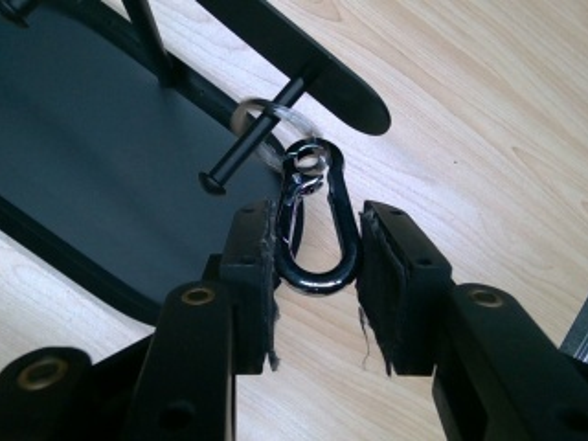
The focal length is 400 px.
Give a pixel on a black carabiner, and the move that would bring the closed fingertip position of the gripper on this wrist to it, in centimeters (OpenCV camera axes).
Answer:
(315, 282), offset (-0.1, 0.7, -2.2)

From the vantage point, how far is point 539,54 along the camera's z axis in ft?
1.119

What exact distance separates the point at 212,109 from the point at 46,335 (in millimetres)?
196

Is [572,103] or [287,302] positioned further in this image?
[572,103]

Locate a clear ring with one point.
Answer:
(254, 114)

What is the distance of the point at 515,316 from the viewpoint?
6.6 cm

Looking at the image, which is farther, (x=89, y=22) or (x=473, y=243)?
(x=473, y=243)

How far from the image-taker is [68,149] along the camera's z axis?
277 mm

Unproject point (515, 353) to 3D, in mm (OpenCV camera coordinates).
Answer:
(31, 19, 57)

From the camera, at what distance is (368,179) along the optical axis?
12.26 inches

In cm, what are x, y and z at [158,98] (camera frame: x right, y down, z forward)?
(-9.8, -8.9, 28.7)

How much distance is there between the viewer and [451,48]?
329 millimetres

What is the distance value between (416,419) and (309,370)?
0.308ft

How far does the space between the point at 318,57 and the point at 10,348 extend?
0.290 m

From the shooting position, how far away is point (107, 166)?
0.281m

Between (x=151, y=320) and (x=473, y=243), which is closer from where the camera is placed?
(x=151, y=320)

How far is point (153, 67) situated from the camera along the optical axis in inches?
11.07

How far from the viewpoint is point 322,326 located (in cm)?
30.0

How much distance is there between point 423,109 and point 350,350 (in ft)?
0.650
